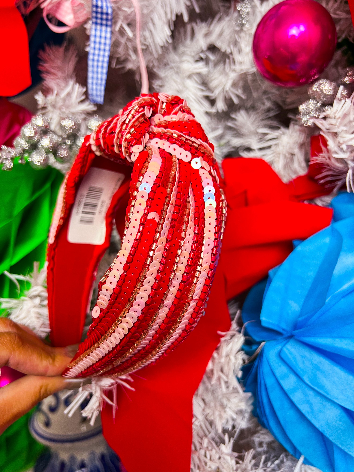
Report the depth value at the sequin headband at (149, 240).
=> Close to 211 mm.
Depth reading at the point at (105, 201)?
=> The camera is 308 mm from the point at (105, 201).
Give the depth of the point at (165, 103) relative to the camera.
=> Approximately 255 mm.
How far do you reckon the point at (338, 272) is from the sequin headband at (149, 240)?
=> Approximately 101 mm.
